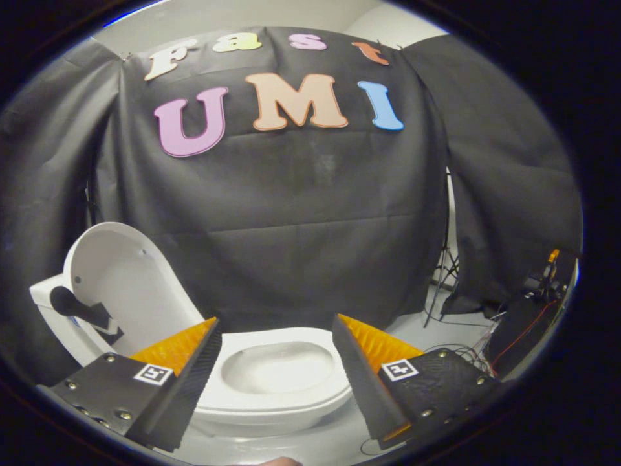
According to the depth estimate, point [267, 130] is 0.668 metres from the camera.
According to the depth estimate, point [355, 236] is 0.765 metres from the camera.
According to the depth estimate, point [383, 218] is 0.778 metres from the camera.
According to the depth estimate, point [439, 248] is 0.964 metres from the camera.
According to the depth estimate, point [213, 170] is 0.661 metres from the camera.
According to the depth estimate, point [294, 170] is 0.711 metres from the camera.
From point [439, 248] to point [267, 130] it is 1.012 metres.
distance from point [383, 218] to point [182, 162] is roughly 0.790 metres
